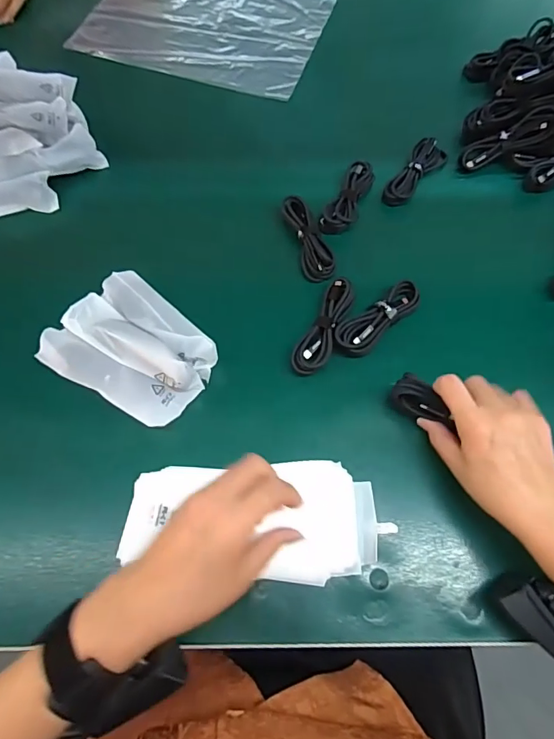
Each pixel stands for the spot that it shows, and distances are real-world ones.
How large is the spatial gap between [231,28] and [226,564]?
29.66 inches

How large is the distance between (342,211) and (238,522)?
367mm

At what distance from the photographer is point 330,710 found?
353mm

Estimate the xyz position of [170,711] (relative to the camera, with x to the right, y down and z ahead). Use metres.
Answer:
(-0.081, 0.261, 0.353)

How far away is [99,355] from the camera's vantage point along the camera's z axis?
0.425 metres

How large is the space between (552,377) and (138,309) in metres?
0.446

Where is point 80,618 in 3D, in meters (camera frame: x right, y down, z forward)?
(-0.123, 0.155, 0.286)

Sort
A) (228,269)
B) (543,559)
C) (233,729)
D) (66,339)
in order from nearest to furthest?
1. (233,729)
2. (543,559)
3. (66,339)
4. (228,269)

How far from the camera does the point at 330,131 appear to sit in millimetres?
611

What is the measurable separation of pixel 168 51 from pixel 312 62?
0.701 ft

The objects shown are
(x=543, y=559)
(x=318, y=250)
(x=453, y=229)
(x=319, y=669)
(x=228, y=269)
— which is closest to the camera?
(x=543, y=559)

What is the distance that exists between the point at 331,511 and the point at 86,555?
0.697 feet

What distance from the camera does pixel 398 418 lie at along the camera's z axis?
46.9cm

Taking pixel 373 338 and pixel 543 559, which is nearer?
pixel 543 559

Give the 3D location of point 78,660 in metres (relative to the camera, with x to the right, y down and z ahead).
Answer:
(-0.117, 0.170, 0.270)

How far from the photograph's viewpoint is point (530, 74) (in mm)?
522

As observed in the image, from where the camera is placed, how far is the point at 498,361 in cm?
51.0

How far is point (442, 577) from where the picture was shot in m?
0.374

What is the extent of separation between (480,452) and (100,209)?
1.659 ft

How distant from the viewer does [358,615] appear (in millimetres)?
366

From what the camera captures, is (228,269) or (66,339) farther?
(228,269)

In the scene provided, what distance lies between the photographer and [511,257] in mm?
516

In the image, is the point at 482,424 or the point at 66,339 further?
the point at 66,339
